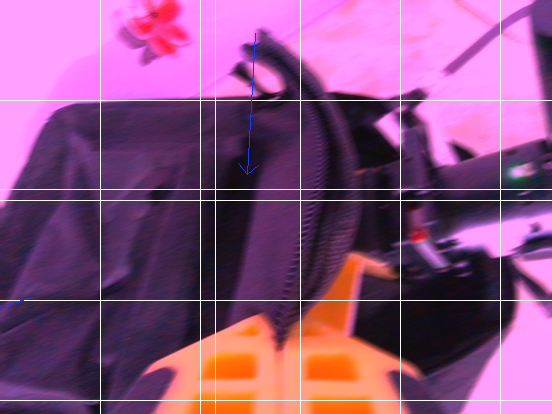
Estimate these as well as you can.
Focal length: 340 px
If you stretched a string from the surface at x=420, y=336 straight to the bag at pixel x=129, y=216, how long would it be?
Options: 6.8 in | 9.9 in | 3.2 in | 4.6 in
9.9 in
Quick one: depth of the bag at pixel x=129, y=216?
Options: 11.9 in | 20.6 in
11.9 in
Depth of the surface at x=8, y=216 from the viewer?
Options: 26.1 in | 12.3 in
12.3 in
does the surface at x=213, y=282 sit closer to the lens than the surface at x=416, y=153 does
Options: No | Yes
No
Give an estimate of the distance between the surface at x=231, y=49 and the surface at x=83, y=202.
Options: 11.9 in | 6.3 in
11.9 in
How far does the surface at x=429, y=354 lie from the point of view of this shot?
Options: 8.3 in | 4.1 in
8.3 in
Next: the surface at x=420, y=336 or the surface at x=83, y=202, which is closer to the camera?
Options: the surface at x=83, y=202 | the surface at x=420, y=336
the surface at x=420, y=336
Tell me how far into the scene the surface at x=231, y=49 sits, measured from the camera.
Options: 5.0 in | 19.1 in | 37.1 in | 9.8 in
19.1 in
